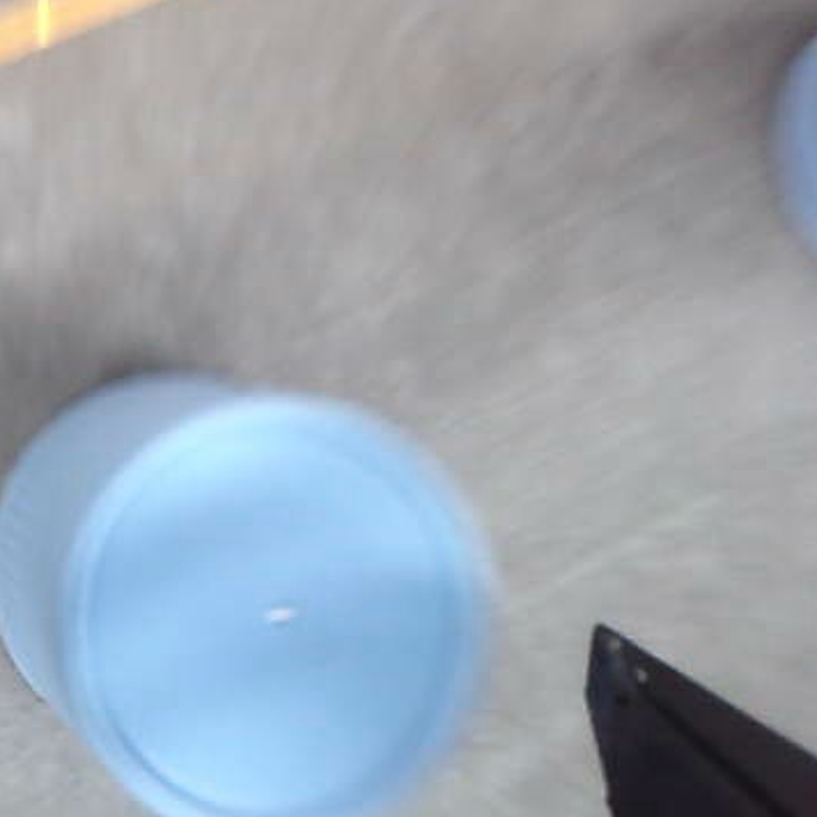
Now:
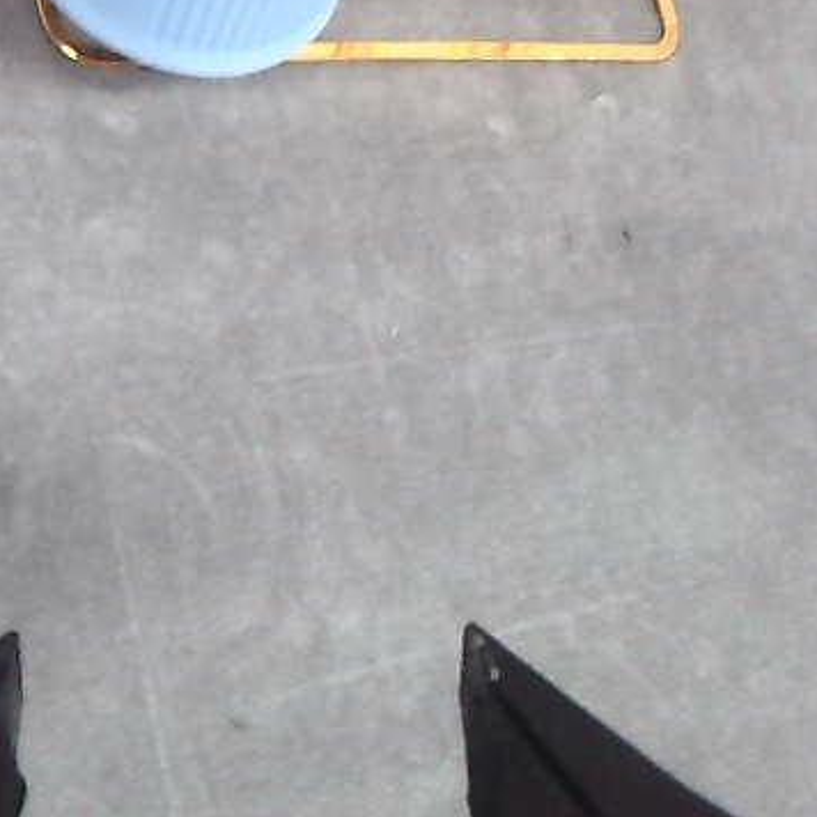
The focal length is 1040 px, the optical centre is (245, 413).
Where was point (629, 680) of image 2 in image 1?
[726, 593]
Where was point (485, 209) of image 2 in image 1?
[478, 71]
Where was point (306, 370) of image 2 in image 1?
[288, 347]
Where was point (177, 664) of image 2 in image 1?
hidden
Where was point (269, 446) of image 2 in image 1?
hidden
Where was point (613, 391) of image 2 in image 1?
[673, 255]
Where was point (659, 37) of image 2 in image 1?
out of view
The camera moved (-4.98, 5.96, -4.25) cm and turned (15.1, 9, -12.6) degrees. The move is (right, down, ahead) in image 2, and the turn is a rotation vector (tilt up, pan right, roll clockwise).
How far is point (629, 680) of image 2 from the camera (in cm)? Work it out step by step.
In image 1: (726, 593)
Lens distortion: small
Corrected for the turn = (726, 593) rotated by (-15.1, -9, 12.6) degrees = (493, 966)
Disparity in y = 966 - 680 = 286 px
Pixels from centre = 966 - 413 = 553 px
Depth = (focal length · move down - pixels from centre · move ahead) / disparity = (1040 · 5.96 - 553 · (-4.25)) / 286 = (6198.4 - (-2350.25)) / 286 = 8548.65 / 286 = 29.9 cm
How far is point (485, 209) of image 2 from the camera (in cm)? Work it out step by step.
In image 1: (478, 71)
Lens distortion: small
Corrected for the turn = (478, 71) rotated by (-15.1, -9, 12.6) degrees = (340, 397)
Disparity in y = 397 - 209 = 188 px
Pixels from centre = 397 - 413 = -16 px
Depth = (focal length · move down - pixels from centre · move ahead) / disparity = (1040 · 5.96 - (-16) · (-4.25)) / 188 = (6198.4 - 68) / 188 = 6130.4 / 188 = 32.6 cm
